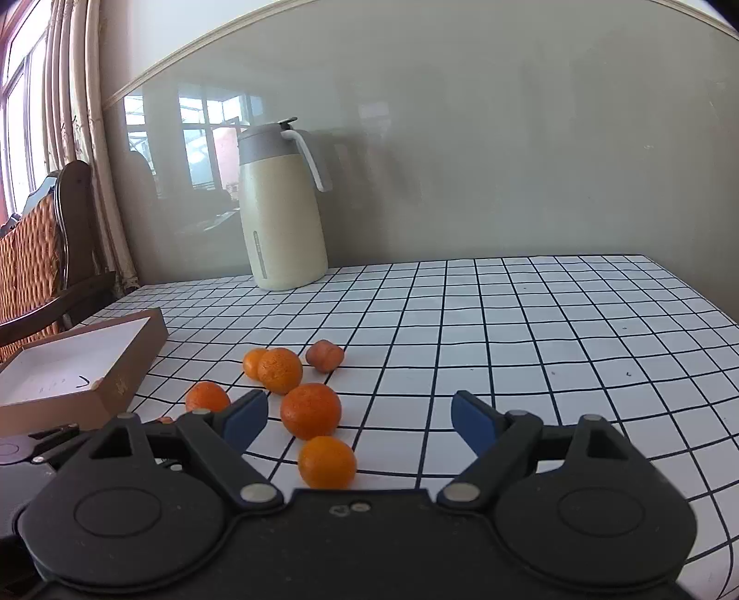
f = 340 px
Question: Tell me the distance between the camera and pixel <438, 55>. A rough figure will do.
Answer: It's roughly 46 cm from the lens.

Question: Could you figure out which of pixel <80, 264> and pixel <436, 286> is farther away?
Answer: Pixel <80, 264>.

Question: distance camera pixel <352, 87>
A rough figure will do.
Answer: Somewhere near 52 cm.

Question: Find the depth of pixel <576, 162>. A rough figure will do.
Answer: Around 47 cm.

Question: what is distance between pixel <80, 264> and pixel <576, 162>
A rough figure will do.
Answer: They're about 113 cm apart.

Question: Looking at this photo, what's the depth of pixel <362, 205>? A rough figure will do.
Answer: Approximately 60 cm.

